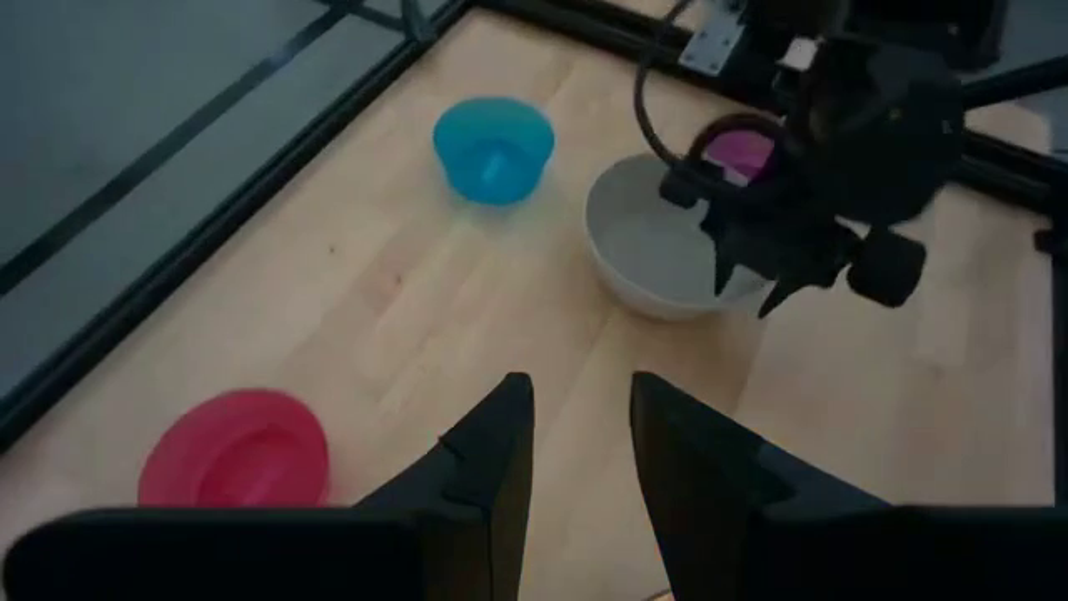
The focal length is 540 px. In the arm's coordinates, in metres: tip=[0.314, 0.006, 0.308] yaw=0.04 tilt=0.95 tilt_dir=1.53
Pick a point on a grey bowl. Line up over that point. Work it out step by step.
Grey bowl: pixel (670, 259)
Where the gripper would land: (506, 587)
Error right in the image ≈ 0.144 m
Error up in the image ≈ 0.277 m
Image right, in the arm's axes = (cos(yaw), sin(yaw)) = (cos(0.04), sin(0.04)) = (0.999, 0.040)
Image up, in the arm's axes = (-sin(yaw), cos(yaw)) = (-0.040, 0.999)
Move = error right · image right + error up · image up = 0.144 · (0.999, 0.040) + 0.277 · (-0.040, 0.999) = (0.133, 0.282) m
Goal = tip + move = (0.314, 0.006) + (0.133, 0.282) = (0.447, 0.288) m
Length of the move = √(0.133² + 0.282²) = 0.312 m
Lined up before moving (within 0.02 m)? 0.312 ≥ 0.02, so no
